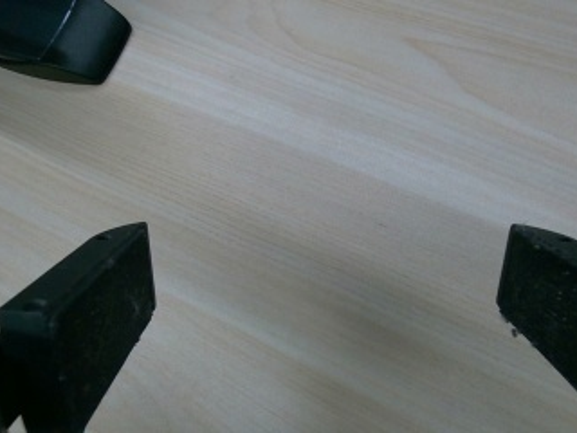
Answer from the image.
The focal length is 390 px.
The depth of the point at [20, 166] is 20cm.
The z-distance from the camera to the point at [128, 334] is 8cm.
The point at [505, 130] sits 16cm from the camera.
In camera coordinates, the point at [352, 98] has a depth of 18cm.
